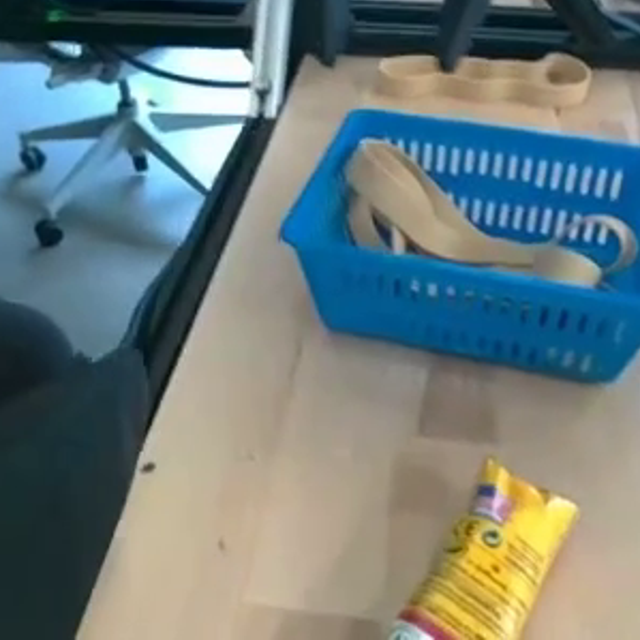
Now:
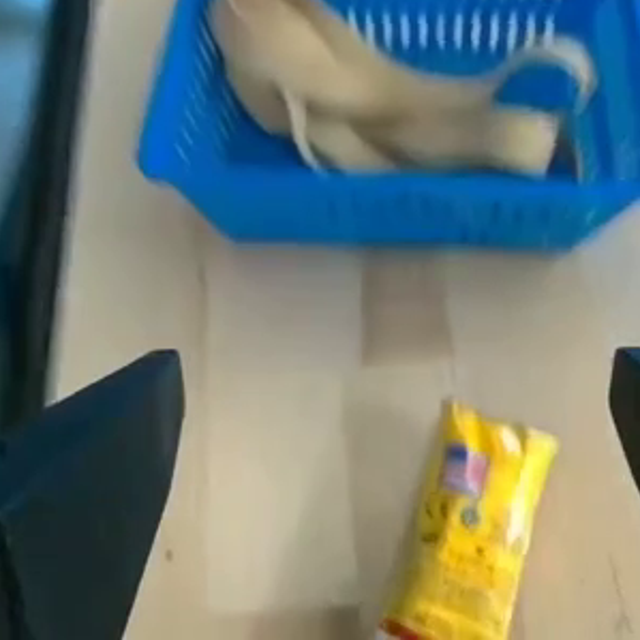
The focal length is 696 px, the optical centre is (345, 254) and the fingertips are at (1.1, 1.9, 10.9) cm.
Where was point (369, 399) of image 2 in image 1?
[418, 461]
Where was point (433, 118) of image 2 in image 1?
[503, 264]
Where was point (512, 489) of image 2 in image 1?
[532, 527]
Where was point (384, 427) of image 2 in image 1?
[427, 485]
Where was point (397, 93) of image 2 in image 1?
[477, 243]
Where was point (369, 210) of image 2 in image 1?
[445, 304]
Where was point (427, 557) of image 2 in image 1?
[448, 562]
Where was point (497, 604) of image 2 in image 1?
[506, 618]
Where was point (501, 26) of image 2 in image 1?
[567, 218]
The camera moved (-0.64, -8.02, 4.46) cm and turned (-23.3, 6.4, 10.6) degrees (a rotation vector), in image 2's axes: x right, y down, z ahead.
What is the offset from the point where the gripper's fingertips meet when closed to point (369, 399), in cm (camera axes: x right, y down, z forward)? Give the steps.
In image 1: (418, 461)
Lens distortion: small
Corrected for the turn = (418, 461) rotated by (23.3, -6.4, -10.6) degrees = (348, 164)
Disparity in y = 164 - 399 = -235 px
Pixels from centre = 164 - 254 = -90 px
Depth = (focal length * move down - pixels from centre * move ahead) / disparity = (696 * (-8.02) - (-90) * 4.46) / (-235) = (-5581.92 - (-401.4)) / (-235) = -5180.52 / (-235) = 22.0 cm
Right of the camera = (x - centre x) * depth / focal length = (369 - 345) * 22.0 / 696 = 0.8 cm
Down from the camera = (y - centre y) * depth / focal length = (399 - 254) * 22.0 / 696 = 4.6 cm
From the fingertips = (right, down, depth) - fingertips = (0.8, 4.6, 22.0) - (1.1, 1.9, 10.9) = (-0.3, 2.7, 11.1) cm
Would closing now pinch that exact spot? no
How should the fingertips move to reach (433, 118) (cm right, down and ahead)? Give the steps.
In image 1: (503, 264)
Lens distortion: small
Corrected for the turn = (503, 264) rotated by (23.3, -6.4, -10.6) degrees = (404, -55)
Disparity in y = -55 - 118 = -173 px
Pixels from centre = -55 - 254 = -309 px
Depth = (focal length * move down - pixels from centre * move ahead) / disparity = (696 * (-8.02) - (-309) * 4.46) / (-173) = (-5581.92 - (-1378.14)) / (-173) = -4203.78 / (-173) = 24.3 cm
Right of the camera = (x - centre x) * depth / focal length = (433 - 345) * 24.3 / 696 = 3.1 cm
Down from the camera = (y - centre y) * depth / focal length = (118 - 254) * 24.3 / 696 = -4.7 cm
From the fingertips = (right, down, depth) - fingertips = (3.1, -4.7, 24.3) - (1.1, 1.9, 10.9) = (2.0, -6.6, 13.4) cm
Would closing now pinch that exact spot? no
